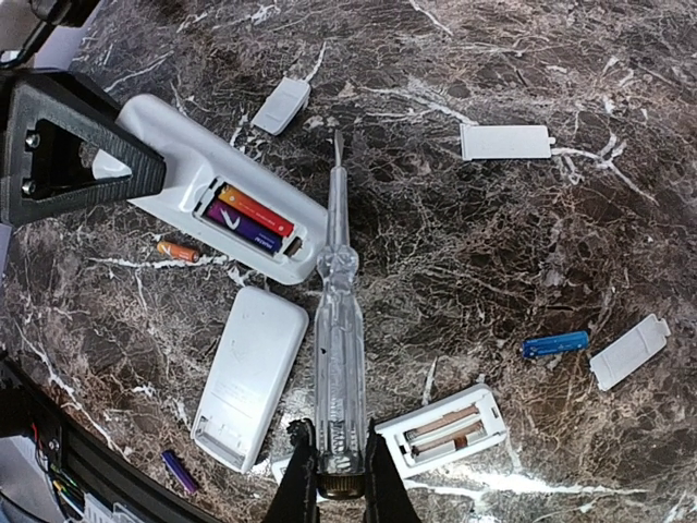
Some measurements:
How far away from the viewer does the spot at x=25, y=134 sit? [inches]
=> 4.2 inches
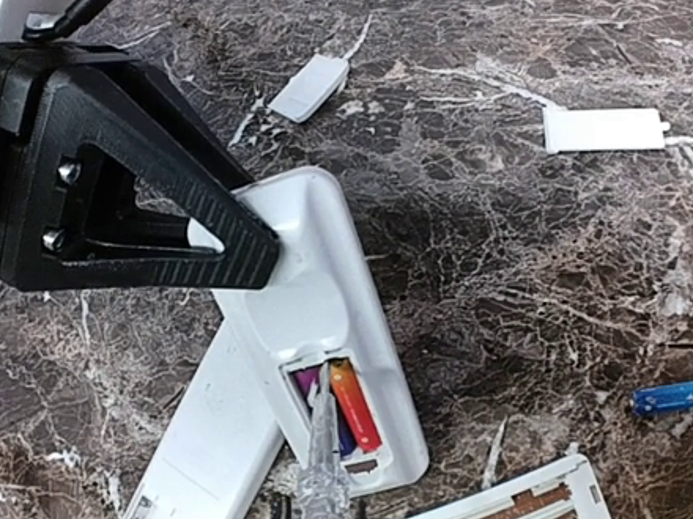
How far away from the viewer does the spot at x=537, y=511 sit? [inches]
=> 7.0 inches
